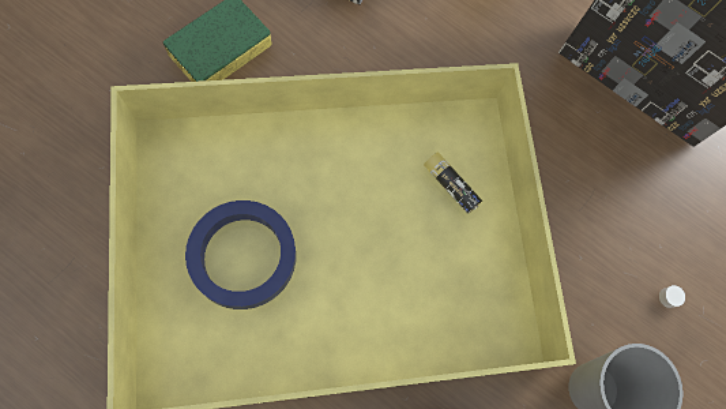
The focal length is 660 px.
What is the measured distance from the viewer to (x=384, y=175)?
70.0 centimetres

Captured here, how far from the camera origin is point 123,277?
0.610 metres

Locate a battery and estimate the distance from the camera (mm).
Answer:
[452,183], 681 mm

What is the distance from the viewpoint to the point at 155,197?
679mm

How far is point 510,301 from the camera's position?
0.670m

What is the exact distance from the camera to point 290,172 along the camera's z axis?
69.5 cm

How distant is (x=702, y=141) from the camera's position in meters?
0.716

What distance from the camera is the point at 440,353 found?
2.140ft

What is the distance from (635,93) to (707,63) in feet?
0.354

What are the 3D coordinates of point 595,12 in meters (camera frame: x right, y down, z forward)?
(0.242, -0.198, 0.666)

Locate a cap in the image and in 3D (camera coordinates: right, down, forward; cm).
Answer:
(672, 296), at (32.0, 9.5, 67.0)

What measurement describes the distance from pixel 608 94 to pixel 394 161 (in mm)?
266

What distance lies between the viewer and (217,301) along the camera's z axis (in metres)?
0.630

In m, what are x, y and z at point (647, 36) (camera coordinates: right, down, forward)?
(0.287, -0.169, 0.645)
